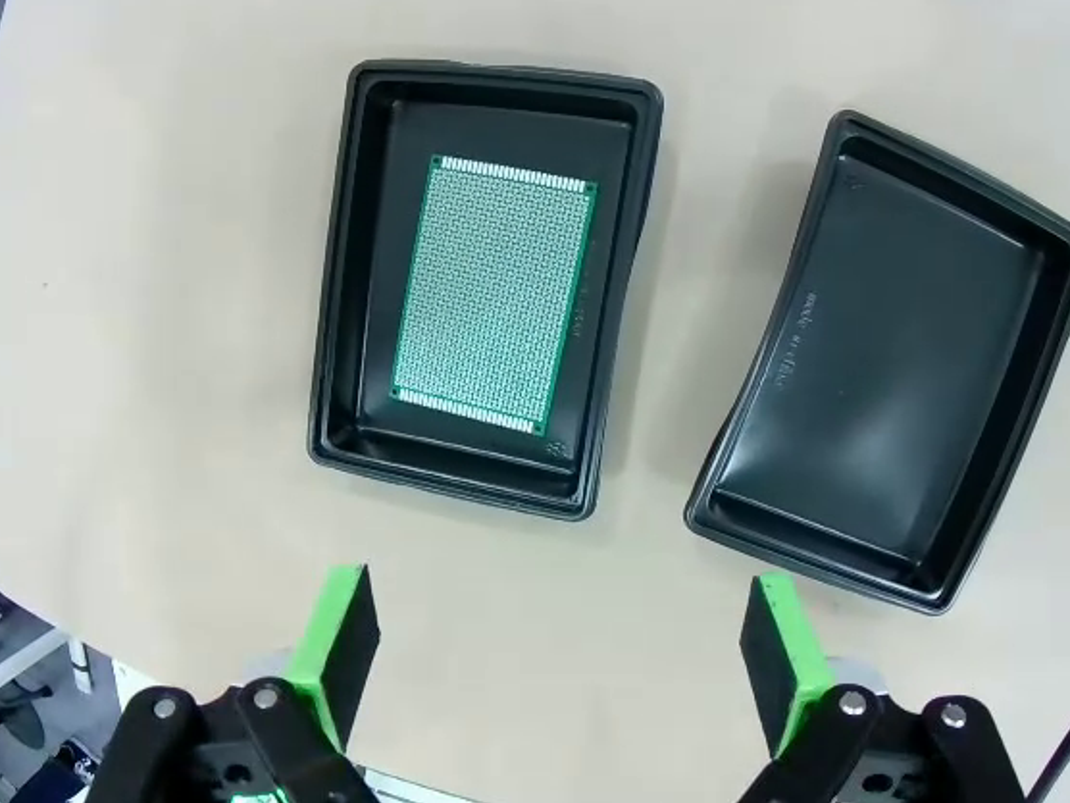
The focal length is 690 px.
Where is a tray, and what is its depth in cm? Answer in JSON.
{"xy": [374, 260], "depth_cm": 32.2}
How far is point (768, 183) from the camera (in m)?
0.29
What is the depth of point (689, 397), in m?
0.31
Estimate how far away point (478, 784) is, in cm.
37.5
